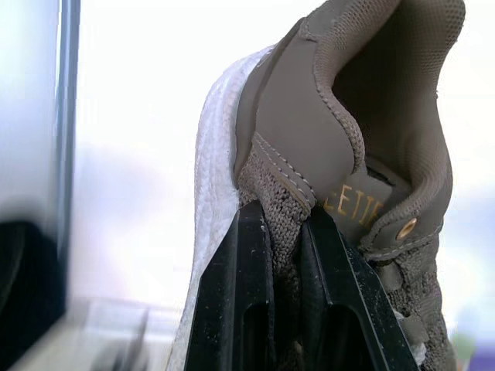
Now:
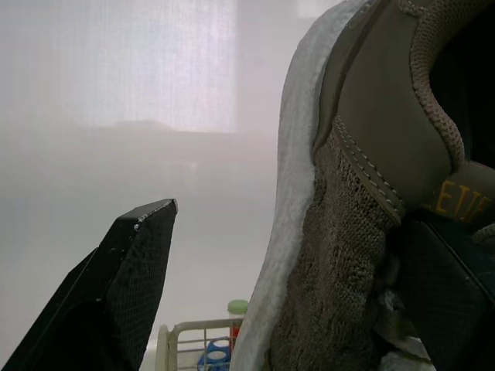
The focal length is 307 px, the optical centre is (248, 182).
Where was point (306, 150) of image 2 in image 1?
moved
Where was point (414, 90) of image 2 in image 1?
on the gripper
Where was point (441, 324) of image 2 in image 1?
on the gripper
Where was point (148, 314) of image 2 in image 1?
on the gripper
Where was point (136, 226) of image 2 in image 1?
on the gripper
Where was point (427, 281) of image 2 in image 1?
on the gripper
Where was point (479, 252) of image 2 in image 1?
on the gripper
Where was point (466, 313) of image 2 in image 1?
on the gripper
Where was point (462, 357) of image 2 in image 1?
on the gripper
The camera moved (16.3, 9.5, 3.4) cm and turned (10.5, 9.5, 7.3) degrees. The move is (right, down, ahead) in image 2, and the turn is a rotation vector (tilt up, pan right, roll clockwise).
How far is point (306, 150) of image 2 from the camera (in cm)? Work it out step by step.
Match in image 1: it moved, so can't triangulate
Depth by eye ≈ 10.7 cm
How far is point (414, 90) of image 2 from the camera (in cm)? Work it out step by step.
Match in image 1: it moves with the camera, so can't triangulate
Depth by eye ≈ 7.5 cm
